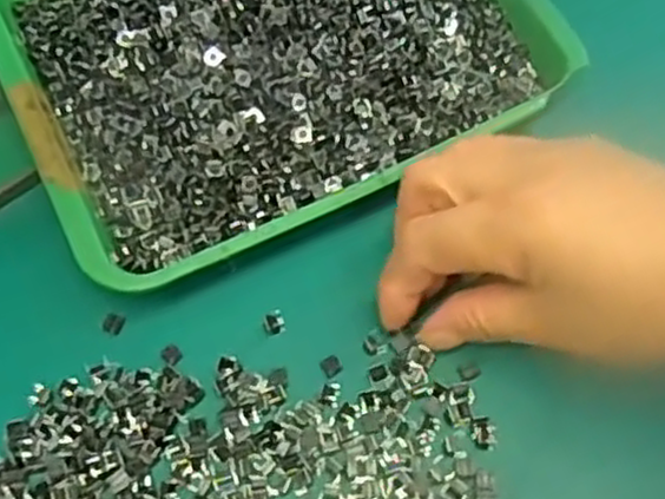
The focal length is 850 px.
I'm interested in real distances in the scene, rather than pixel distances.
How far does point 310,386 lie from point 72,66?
6.42 inches

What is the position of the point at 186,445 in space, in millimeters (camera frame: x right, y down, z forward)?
(-50, 67, 294)

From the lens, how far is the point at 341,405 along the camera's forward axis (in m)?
0.30

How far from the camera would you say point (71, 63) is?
0.35 metres

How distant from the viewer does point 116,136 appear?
13.22 inches

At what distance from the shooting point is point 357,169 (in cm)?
33.0

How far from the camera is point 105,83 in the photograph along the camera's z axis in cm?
34.2

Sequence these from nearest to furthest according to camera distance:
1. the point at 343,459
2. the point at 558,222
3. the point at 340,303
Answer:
the point at 558,222 → the point at 343,459 → the point at 340,303

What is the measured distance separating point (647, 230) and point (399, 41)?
0.15m

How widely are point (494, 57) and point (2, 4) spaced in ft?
0.68

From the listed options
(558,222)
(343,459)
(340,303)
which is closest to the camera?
(558,222)

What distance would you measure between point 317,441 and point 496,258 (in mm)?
90

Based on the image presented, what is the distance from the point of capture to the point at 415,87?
13.60 inches

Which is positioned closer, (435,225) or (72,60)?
(435,225)

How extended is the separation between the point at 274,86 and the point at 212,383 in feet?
0.40

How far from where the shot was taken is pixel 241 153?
1.086ft

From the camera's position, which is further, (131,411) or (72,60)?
(72,60)

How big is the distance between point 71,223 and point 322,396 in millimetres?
111

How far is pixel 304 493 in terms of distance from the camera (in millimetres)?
287

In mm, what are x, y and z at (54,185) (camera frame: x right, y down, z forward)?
(-103, -24, 318)

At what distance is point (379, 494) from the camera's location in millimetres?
285

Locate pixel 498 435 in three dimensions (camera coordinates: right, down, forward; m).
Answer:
(0.057, 0.064, 0.293)

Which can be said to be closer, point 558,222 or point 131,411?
point 558,222
